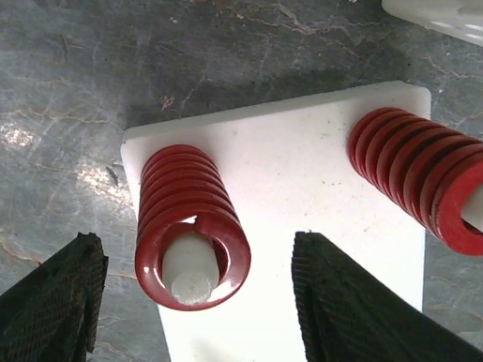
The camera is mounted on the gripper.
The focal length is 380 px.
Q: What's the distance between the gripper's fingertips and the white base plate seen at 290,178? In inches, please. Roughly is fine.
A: About 3 inches straight-line.
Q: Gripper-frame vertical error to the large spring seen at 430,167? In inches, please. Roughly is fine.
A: The gripper should go 1 inch up.
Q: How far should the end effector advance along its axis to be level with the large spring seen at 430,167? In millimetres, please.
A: Around 20 millimetres to go.
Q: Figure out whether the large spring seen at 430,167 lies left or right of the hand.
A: Right, I think.
